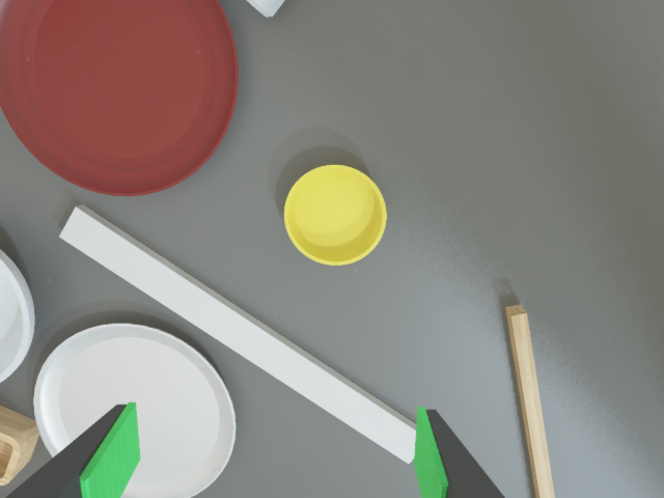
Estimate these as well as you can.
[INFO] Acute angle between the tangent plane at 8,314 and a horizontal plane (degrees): 0°
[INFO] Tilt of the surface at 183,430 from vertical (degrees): 90°
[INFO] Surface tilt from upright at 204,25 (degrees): 70°
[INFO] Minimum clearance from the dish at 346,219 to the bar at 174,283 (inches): 2.3 inches
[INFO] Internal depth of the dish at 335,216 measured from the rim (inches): 0.5 inches
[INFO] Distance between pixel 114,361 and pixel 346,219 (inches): 7.1 inches
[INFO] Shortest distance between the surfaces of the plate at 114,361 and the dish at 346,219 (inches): 3.8 inches
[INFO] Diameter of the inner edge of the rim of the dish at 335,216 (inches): 2.1 inches
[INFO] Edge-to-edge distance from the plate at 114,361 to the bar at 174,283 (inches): 0.5 inches
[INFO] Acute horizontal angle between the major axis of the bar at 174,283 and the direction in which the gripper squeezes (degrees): 33°
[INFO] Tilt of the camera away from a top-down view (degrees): 16°
